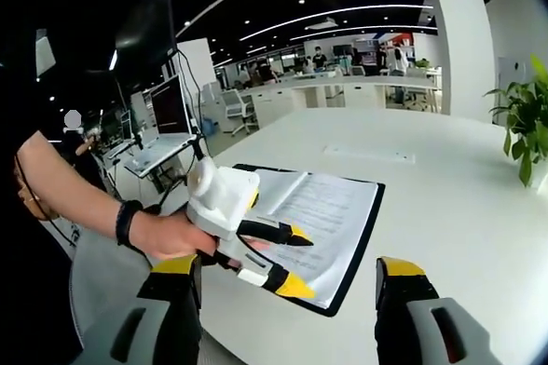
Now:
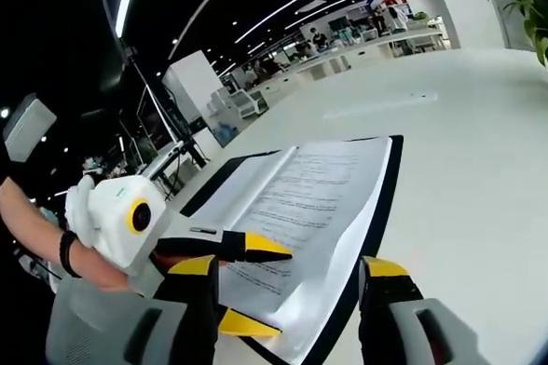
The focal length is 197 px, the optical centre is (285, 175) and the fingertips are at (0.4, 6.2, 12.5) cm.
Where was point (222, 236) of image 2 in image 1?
[278, 224]
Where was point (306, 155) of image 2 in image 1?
[318, 183]
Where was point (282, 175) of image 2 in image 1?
[300, 193]
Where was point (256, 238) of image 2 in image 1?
[297, 229]
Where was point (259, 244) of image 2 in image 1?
[299, 233]
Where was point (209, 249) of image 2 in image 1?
[269, 232]
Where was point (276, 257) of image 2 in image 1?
[305, 244]
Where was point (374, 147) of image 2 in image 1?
[366, 188]
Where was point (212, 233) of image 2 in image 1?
[272, 221]
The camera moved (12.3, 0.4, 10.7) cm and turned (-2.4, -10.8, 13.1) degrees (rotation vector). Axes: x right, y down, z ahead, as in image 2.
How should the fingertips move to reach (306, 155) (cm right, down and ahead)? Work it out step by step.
Same point in image 1: (318, 183)
Lens distortion: small
With the camera's turn undone = (318, 183) rotated by (2.4, 10.8, -13.1) degrees = (358, 163)
Shift in x = 358 - 306 = 52 px
Pixels from centre = 358 - 285 = 73 px
Depth = (focal length * move right - pixels from centre * move ahead) / shift = (197 * 12.3 - 73 * 10.7) / 52 = (2423.1 - 781.1) / 52 = 1642 / 52 = 31.6 cm
Right of the camera = (x - centre x) * depth / focal length = (306 - 285) * 31.6 / 197 = 3.4 cm
Down from the camera = (y - centre y) * depth / focal length = (155 - 175) * 31.6 / 197 = -3.2 cm
From the fingertips = (right, down, depth) - fingertips = (3.4, -3.2, 31.6) - (0.4, 6.2, 12.5) = (3.0, -9.4, 19.1) cm
If I closed now, would that point be between the fingertips? no
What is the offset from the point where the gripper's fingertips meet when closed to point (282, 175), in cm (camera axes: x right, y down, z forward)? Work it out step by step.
Same point in image 1: (300, 193)
Lens distortion: small
With the camera's turn undone = (300, 193) rotated by (2.4, 10.8, -13.1) degrees = (341, 177)
Shift in x = 341 - 282 = 59 px
Pixels from centre = 341 - 285 = 56 px
Depth = (focal length * move right - pixels from centre * move ahead) / shift = (197 * 12.3 - 56 * 10.7) / 59 = (2423.1 - 599.2) / 59 = 1823.9 / 59 = 30.9 cm
Right of the camera ≈ -0.3 cm
Down from the camera ≈ 0.0 cm
From the fingertips = (right, down, depth) - fingertips = (-0.3, 0.0, 30.9) - (0.4, 6.2, 12.5) = (-0.7, -6.2, 18.4) cm
If I closed now, would that point be between the fingertips? no
